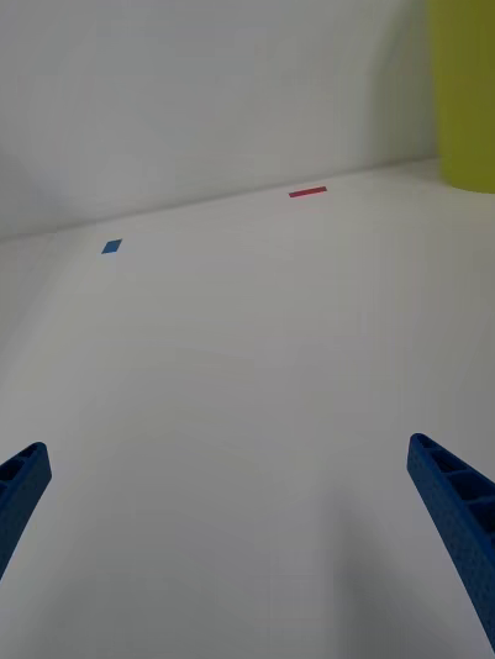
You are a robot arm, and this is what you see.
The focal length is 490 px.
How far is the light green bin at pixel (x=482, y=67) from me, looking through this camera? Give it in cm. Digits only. 42.9
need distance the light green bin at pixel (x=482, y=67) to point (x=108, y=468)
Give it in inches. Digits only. 17.8
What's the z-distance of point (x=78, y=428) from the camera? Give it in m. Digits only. 0.298
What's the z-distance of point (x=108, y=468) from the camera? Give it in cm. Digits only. 26.6
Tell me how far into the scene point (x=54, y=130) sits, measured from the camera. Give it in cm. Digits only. 56.9
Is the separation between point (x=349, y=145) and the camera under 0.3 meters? No.
